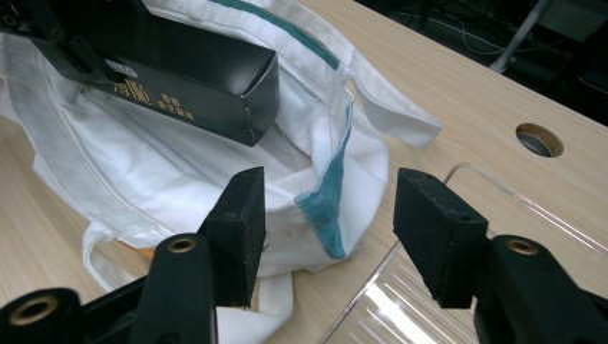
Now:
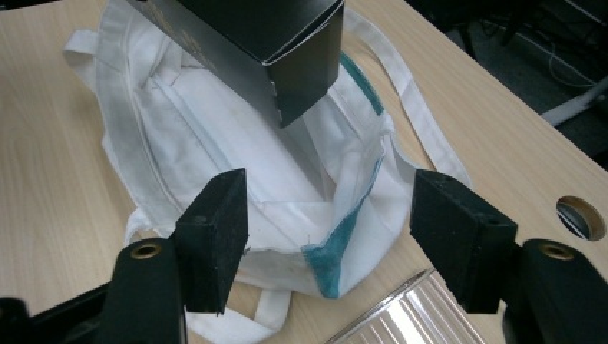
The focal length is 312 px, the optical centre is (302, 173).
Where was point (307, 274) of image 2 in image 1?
[307, 233]
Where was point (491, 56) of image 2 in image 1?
hidden
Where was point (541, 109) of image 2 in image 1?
hidden
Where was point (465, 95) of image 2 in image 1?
[406, 56]
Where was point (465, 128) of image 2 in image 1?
[415, 84]
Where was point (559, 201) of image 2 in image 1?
[517, 130]
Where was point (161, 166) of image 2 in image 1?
[112, 179]
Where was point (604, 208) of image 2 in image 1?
[555, 127]
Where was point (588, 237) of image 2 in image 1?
[550, 155]
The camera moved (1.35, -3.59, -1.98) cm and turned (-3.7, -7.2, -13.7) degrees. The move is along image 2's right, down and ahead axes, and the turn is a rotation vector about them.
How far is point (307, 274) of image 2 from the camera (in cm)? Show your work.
Match in image 1: (307, 233)
Lens distortion: small
Without the rotation = (307, 233) rotated by (3.7, 7.2, 13.7) degrees = (334, 217)
Parallax in y = 217 - 274 = -57 px
Pixels from centre = 217 - 173 = 44 px
Depth = (focal length · move down - pixels from centre · move ahead) / parallax = (312 · (-3.59) - 44 · (-1.98)) / (-57) = (-1120.08 - (-87.12)) / (-57) = -1032.96 / (-57) = 18.1 cm
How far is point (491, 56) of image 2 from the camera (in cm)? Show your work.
Match in image 1: hidden, so can't triangulate
Depth by eye ≈ 148.2 cm
